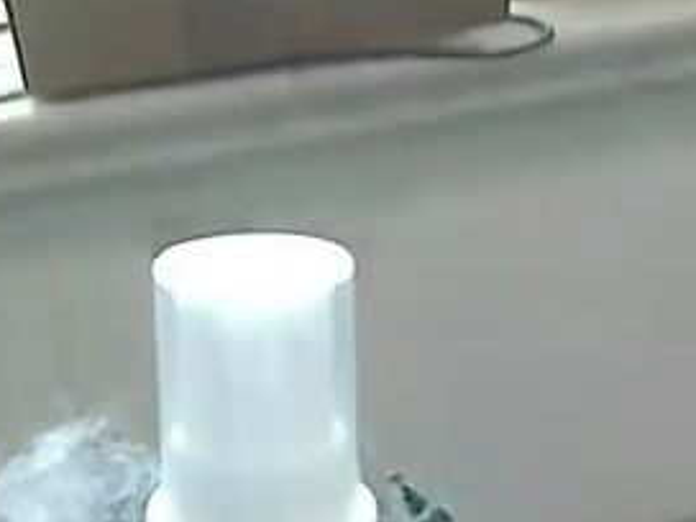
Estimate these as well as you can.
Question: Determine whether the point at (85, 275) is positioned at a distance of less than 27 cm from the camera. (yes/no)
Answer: No.

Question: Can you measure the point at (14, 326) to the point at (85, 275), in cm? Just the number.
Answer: 3.6

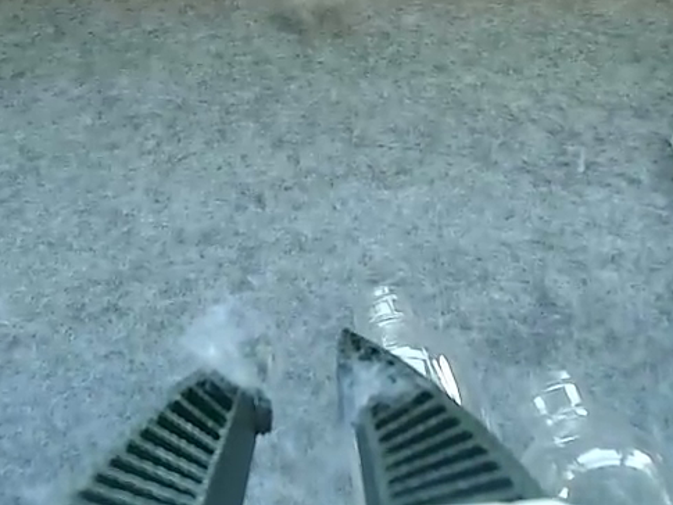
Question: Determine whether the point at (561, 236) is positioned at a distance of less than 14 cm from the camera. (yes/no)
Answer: No.

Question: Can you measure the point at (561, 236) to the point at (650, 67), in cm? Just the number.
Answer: 12.4

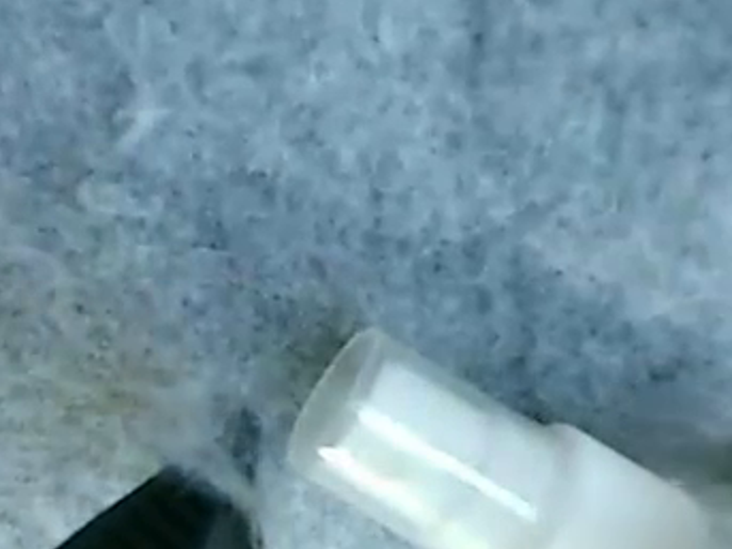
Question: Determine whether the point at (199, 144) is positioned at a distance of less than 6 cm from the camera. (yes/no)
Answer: No.

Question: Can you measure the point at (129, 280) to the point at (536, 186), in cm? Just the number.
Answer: 4.6

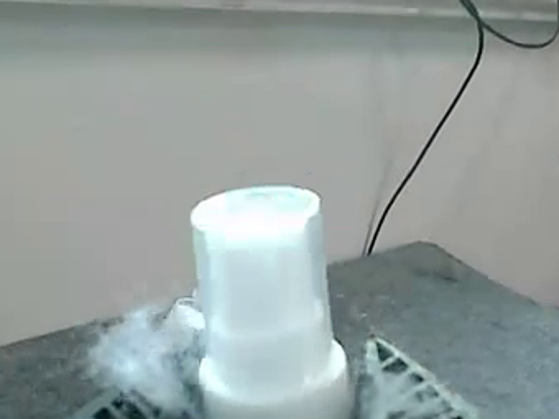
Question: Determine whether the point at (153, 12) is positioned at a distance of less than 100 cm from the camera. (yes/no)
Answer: Yes.

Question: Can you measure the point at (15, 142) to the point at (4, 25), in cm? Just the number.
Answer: 7.1

